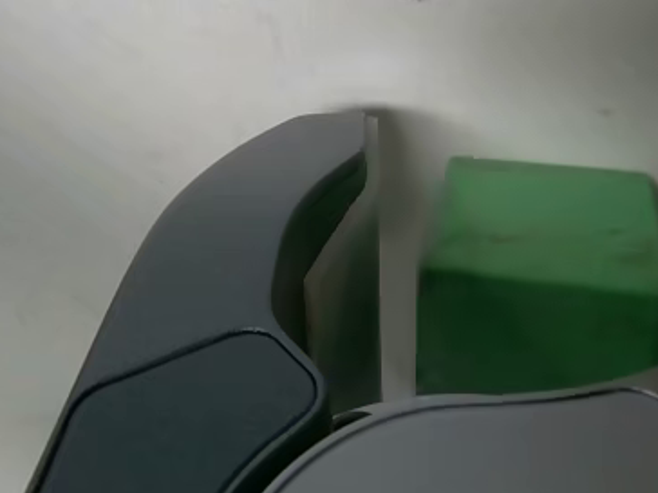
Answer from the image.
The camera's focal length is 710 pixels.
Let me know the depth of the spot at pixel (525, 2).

5 inches.

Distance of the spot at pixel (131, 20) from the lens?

The depth is 6 inches.

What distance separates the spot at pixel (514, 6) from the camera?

It's about 5 inches away.

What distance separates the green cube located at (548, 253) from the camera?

It's roughly 4 inches from the lens.

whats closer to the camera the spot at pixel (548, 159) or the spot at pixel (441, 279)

The spot at pixel (441, 279) is the nearer one.

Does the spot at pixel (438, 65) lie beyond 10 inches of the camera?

no

